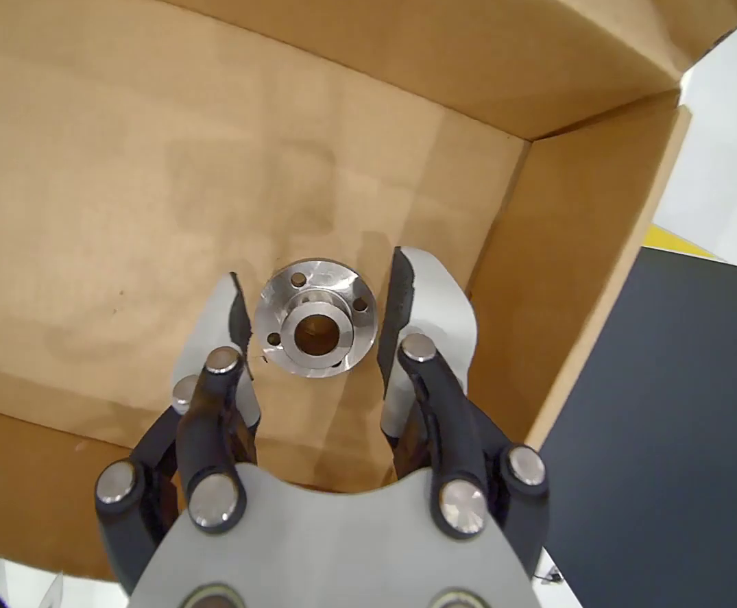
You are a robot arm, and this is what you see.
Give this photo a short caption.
Gripper reaching for a metal flange
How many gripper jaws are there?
There are two gripper jaws.
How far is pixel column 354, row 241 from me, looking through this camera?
14.7 cm.
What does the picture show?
A robot gripper is positioned with its open jaws on either side of a shiny metal flange in a cardboard box.
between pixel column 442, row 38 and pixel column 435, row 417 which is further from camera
Pixel column 442, row 38, I'd say.
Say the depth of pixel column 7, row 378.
It's roughly 14.2 cm from the lens.
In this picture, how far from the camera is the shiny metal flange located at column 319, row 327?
About 14.7 cm from the camera.
